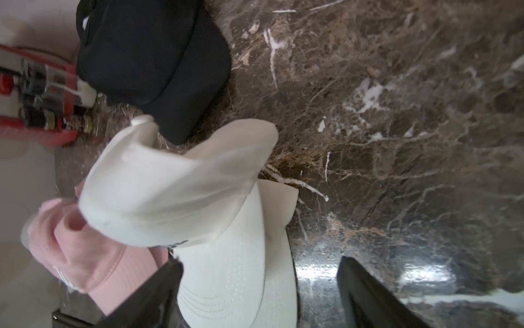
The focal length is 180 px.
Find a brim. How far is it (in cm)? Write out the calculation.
Location: (201, 75)
Endpoints: (160, 133), (220, 32)
Span in the image = √((220 - 160)² + (133 - 32)²) = 117 px
True span ≈ 16.8 cm
Distance = focal length × true span / span in the image = 180 × 16.8 / 117 = 25.8 cm
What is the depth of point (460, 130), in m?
0.135
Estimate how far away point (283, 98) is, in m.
0.206
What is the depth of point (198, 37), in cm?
25.2
